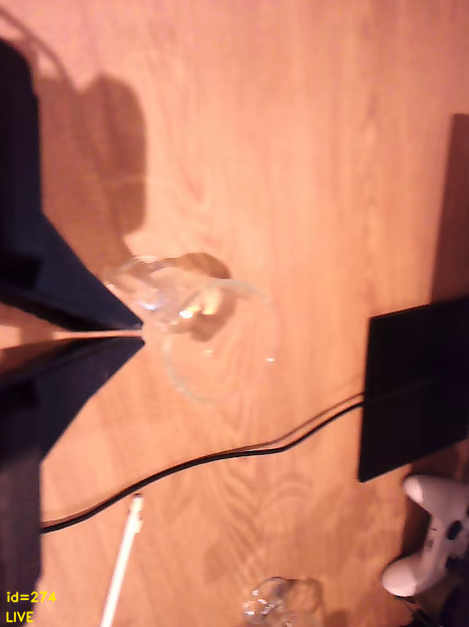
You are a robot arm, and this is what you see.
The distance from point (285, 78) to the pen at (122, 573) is 39.6 centimetres.
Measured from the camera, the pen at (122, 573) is 35.7 centimetres away.
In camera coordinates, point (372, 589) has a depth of 56.1 centimetres.
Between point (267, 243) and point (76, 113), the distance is 16.3 centimetres.
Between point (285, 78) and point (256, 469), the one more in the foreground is point (285, 78).
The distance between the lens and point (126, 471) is 34.3 centimetres.
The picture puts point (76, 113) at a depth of 26.7 centimetres.
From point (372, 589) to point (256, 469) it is 29.3 centimetres.
